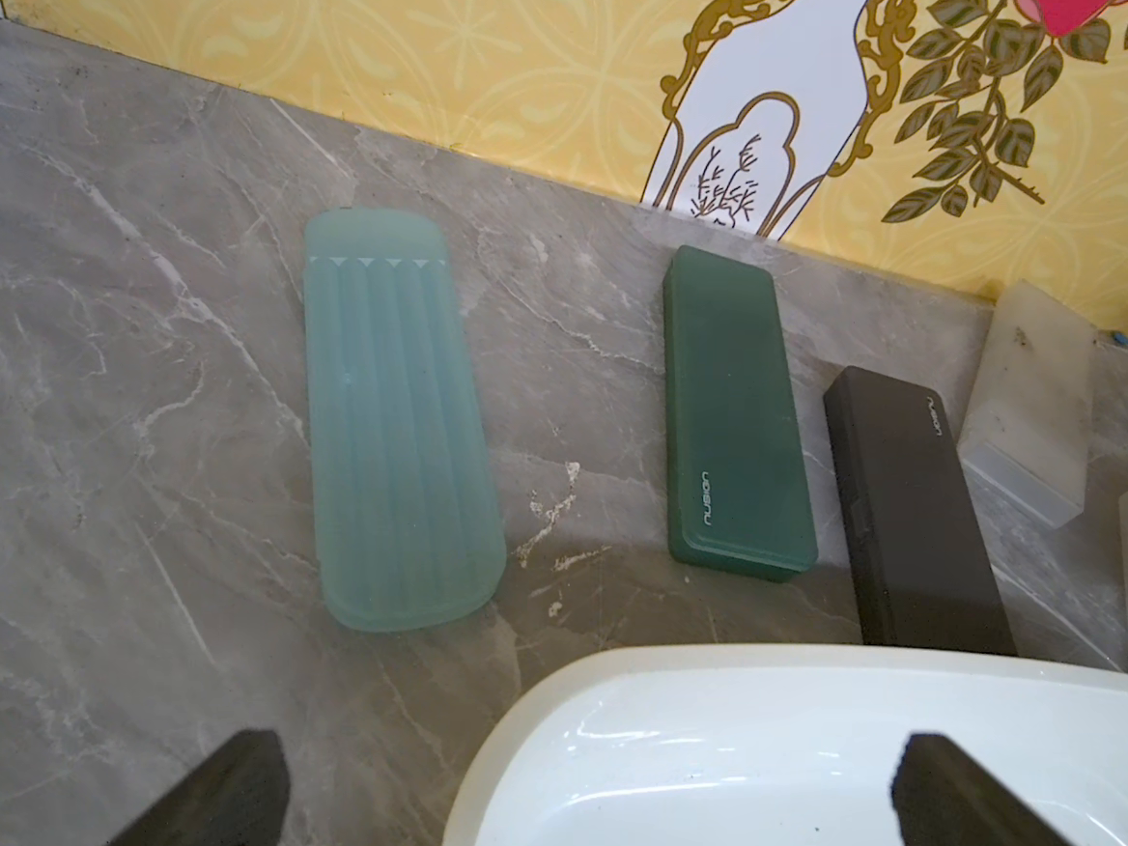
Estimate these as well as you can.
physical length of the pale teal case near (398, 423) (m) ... 0.21
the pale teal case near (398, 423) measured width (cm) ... 8
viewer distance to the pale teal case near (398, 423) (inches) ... 12
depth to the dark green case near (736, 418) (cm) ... 35
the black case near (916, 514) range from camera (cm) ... 35
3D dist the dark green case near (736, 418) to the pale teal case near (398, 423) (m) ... 0.18
